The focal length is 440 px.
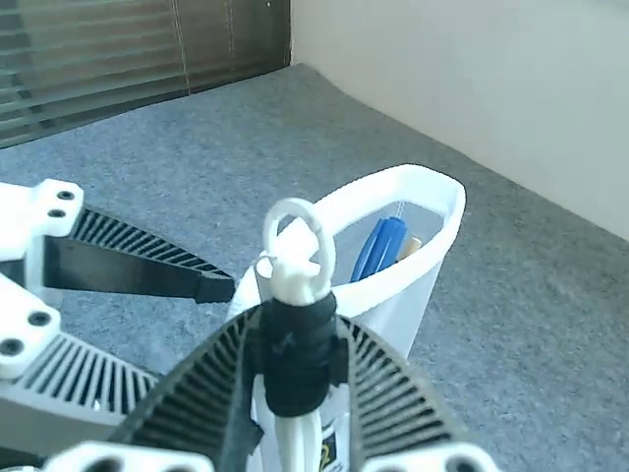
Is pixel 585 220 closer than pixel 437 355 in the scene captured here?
No

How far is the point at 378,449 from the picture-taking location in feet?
0.251

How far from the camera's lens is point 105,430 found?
0.377 ft

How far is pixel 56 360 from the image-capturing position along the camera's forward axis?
0.120 m

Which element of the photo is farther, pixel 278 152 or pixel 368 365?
pixel 278 152

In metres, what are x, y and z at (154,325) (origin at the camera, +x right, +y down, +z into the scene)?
(-0.139, 0.072, 0.359)

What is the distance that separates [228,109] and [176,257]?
0.513 m

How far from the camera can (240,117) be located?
24.86 inches

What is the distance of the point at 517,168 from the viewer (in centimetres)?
55.4

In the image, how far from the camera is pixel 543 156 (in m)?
0.522

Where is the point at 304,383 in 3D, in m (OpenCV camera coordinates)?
(-0.006, 0.037, 0.112)

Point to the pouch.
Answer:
[425,202]

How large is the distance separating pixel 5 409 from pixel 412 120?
62.2 cm

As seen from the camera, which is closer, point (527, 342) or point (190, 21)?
point (527, 342)

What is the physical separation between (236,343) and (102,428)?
0.147ft

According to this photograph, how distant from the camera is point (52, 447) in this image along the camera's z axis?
0.368ft

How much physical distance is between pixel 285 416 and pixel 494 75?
0.518 metres

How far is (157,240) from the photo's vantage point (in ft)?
0.588
